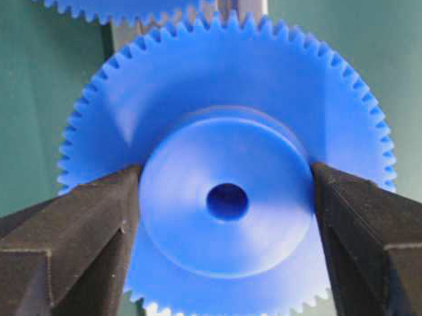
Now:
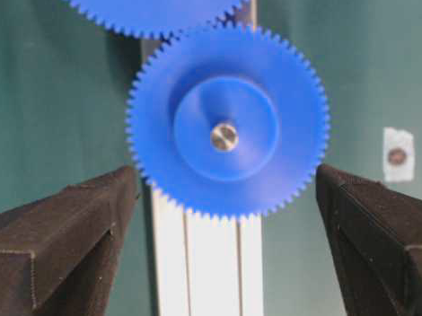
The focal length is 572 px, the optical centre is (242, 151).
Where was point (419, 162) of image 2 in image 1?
out of view
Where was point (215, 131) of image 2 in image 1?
moved
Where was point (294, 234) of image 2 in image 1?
hidden
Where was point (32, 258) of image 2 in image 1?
on the gripper
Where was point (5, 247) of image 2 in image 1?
on the gripper
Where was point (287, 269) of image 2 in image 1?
hidden
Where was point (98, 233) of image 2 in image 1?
on the gripper
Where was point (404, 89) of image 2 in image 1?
out of view
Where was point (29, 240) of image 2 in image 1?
on the gripper
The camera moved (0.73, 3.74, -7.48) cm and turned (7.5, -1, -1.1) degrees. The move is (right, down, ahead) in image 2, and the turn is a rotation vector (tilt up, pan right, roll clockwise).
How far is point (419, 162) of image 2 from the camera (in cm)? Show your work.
In image 1: out of view, so can't triangulate
Estimated depth ≈ 34.0 cm
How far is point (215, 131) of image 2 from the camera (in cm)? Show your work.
In image 1: it moved, so can't triangulate
Estimated depth ≈ 25.4 cm
